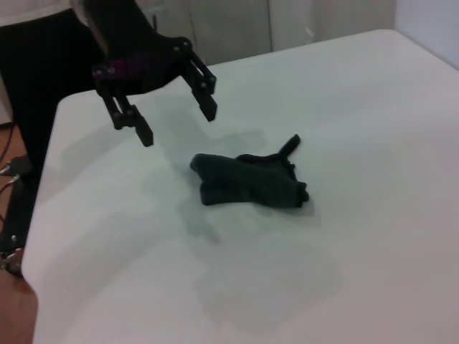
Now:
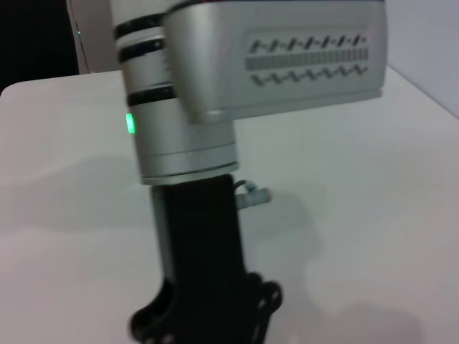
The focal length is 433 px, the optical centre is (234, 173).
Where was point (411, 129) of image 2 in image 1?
[446, 108]
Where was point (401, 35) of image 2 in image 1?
[431, 16]
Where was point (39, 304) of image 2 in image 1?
[114, 287]
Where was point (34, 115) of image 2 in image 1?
[89, 122]
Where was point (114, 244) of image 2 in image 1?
[173, 232]
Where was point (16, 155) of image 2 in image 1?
[78, 159]
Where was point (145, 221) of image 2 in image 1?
[198, 210]
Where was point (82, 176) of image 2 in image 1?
[138, 174]
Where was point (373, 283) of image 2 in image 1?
[416, 255]
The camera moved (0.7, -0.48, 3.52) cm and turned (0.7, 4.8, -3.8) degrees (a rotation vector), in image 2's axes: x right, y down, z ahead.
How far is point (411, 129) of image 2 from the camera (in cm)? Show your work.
Match in image 1: (446, 108)
Lens distortion: small
Without the rotation = (446, 108) rotated by (-0.7, -4.8, 3.8) degrees = (406, 128)
Parallax in x = 406 − 411 = -5 px, too small to triangulate
Estimated depth ≈ 55.8 cm
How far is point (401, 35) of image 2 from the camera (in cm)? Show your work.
Match in image 1: (431, 16)
Lens distortion: small
Without the rotation = (431, 16) rotated by (-0.7, -4.8, 3.8) degrees = (397, 39)
Parallax in x = 397 − 401 = -4 px, too small to triangulate
Estimated depth ≈ 66.9 cm
